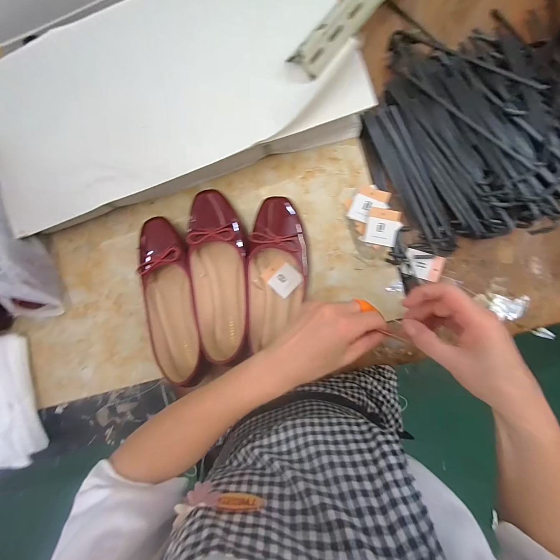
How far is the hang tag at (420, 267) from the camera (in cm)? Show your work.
Edge pixels: (402, 263), (441, 275)
Real span parallel to the image plane ≈ 6.0 cm
Apparent span = √((441 - 402)² + (275 - 263)²) = 41 px
Focal length ≈ 270 px
Distance from the camera = focal length × real span / apparent span = 270 × 6.0 / 41 = 39.5 cm
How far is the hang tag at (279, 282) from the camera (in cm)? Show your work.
Edge pixels: (267, 267), (292, 292)
Real span parallel to the image plane ≈ 5.3 cm
Apparent span = √((292 - 267)² + (292 - 267)²) = 35 px
Distance from the camera = focal length × real span / apparent span = 270 × 5.3 / 35 = 40.9 cm
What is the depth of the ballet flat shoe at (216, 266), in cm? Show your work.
Edge pixels: (217, 190), (216, 364)
Real span parallel to the image plane ≈ 25.1 cm
Apparent span = √((217 - 216)² + (364 - 190)²) = 174 px
Distance from the camera = focal length × real span / apparent span = 270 × 25.1 / 174 = 38.9 cm
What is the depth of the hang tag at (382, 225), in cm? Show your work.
Edge pixels: (388, 208), (379, 246)
Real span parallel to the image plane ≈ 5.6 cm
Apparent span = √((388 - 379)² + (246 - 208)²) = 39 px
Distance from the camera = focal length × real span / apparent span = 270 × 5.6 / 39 = 38.8 cm
